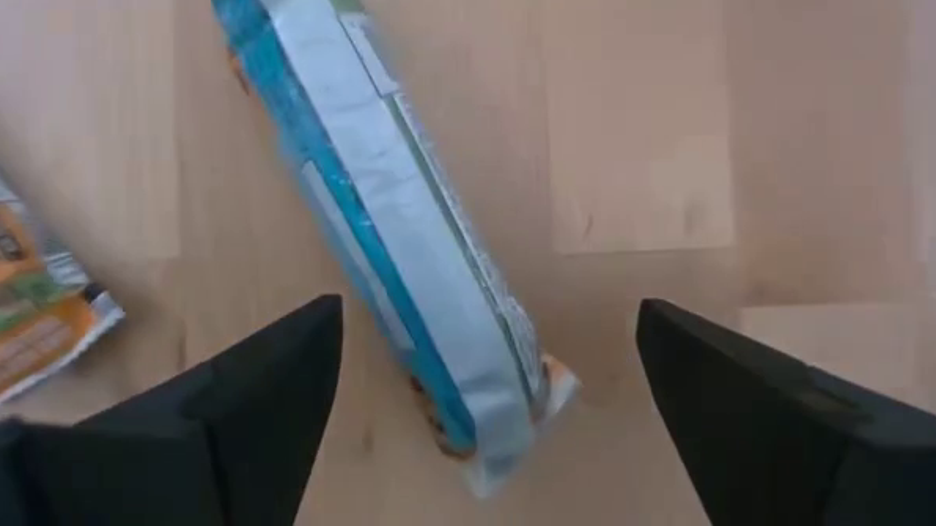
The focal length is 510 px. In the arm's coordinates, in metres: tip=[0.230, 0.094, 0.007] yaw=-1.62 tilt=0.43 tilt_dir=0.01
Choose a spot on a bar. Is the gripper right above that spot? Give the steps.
Bar: pixel (372, 218)
Going straight down, the gripper lands at: (498, 329)
Offset right in the picture ≈ -0.027 m
Offset up in the picture ≈ 0.024 m
Picture right, in the arm's axes = (cos(yaw), sin(yaw)) = (cos(-1.62), sin(-1.62)) = (-0.049, -0.999)
Picture up, in the arm's axes = (-sin(yaw), cos(yaw)) = (0.999, -0.049)
Move = offset right × picture right + offset up × picture up = -0.027 × (-0.049, -0.999) + 0.024 × (0.999, -0.049) = (0.025, 0.026) m
Goal = tip + move = (0.230, 0.094) + (0.025, 0.026) = (0.255, 0.120) m
Distance to move = √(0.025² + 0.026²) = 0.036 m
Lined up (within 0.02 m)? 0.036 ≥ 0.02, so no
